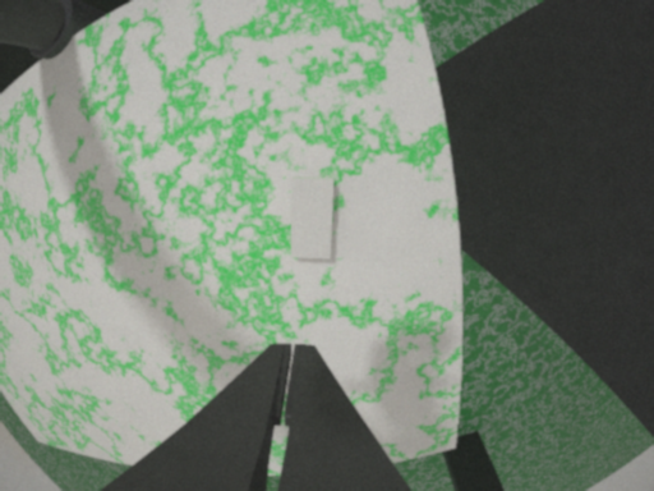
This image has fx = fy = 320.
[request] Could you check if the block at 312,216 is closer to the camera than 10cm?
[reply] nope
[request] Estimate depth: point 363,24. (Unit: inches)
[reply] 10.2in
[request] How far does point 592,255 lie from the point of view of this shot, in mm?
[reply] 477mm
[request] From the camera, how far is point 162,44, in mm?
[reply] 260mm
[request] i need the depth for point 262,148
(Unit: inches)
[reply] 11.7in
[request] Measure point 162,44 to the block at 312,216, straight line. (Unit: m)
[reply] 0.250m
